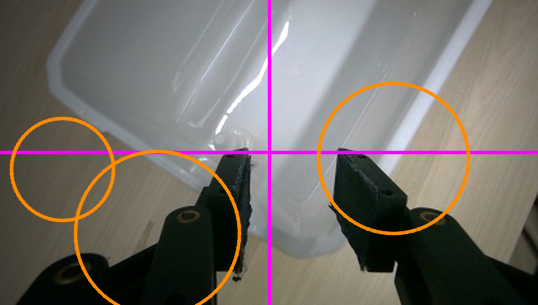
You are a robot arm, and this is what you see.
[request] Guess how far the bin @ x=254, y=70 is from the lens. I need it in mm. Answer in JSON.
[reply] {"value_mm": 265}
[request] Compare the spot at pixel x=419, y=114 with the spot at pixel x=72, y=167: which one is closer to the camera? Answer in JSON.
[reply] {"value": "spot at pixel x=419, y=114"}
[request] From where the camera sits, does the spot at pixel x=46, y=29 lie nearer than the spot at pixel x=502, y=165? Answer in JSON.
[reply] {"value": false}
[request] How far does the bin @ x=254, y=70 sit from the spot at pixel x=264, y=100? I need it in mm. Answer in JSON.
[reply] {"value_mm": 32}
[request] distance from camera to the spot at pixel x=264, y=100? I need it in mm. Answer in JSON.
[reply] {"value_mm": 260}
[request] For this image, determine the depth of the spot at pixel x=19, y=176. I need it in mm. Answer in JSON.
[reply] {"value_mm": 282}
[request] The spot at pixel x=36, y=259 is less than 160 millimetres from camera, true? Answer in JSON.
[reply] {"value": false}
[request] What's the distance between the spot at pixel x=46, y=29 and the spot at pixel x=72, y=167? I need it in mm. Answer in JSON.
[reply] {"value_mm": 164}
